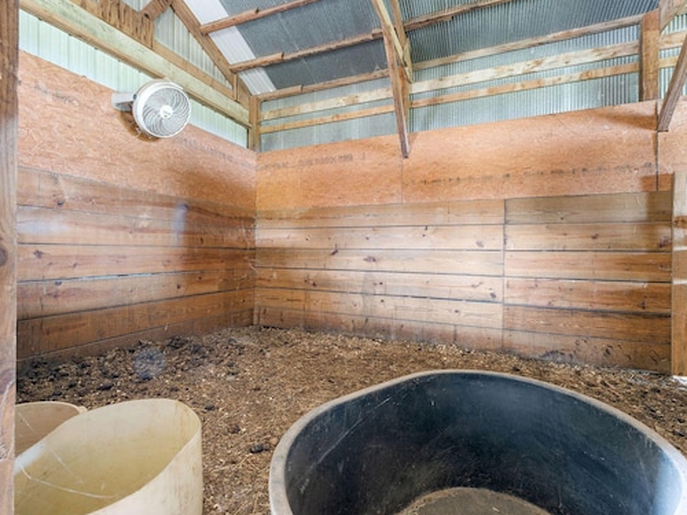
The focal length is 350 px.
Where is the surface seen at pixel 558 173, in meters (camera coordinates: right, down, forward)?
(1.40, -0.55, 2.33)

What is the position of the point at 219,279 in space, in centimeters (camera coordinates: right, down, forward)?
(-104, 18, 284)

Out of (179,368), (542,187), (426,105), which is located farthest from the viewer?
(426,105)

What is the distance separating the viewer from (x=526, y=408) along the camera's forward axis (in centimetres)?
130

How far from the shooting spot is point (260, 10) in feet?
8.34

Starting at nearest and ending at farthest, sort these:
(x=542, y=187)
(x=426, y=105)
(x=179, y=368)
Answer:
(x=179, y=368) → (x=542, y=187) → (x=426, y=105)

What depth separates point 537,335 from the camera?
2.36 metres

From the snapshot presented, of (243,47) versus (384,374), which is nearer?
(384,374)

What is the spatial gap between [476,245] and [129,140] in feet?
7.94

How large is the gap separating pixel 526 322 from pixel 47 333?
112 inches

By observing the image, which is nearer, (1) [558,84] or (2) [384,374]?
(2) [384,374]

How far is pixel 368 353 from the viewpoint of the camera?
2.42 metres

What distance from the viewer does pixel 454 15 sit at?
8.08 ft

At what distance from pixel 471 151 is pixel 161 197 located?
223 centimetres

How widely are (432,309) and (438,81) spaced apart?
1807 millimetres

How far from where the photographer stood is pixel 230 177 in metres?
2.92

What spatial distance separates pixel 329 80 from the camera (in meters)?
3.07

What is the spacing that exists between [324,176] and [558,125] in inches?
67.1

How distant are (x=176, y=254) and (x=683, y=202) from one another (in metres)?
3.17

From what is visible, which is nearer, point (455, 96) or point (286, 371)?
point (286, 371)

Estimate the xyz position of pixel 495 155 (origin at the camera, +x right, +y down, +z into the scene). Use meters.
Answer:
(1.06, -0.72, 2.48)

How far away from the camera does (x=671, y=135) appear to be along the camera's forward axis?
211cm

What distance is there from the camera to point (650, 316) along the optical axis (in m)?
2.13
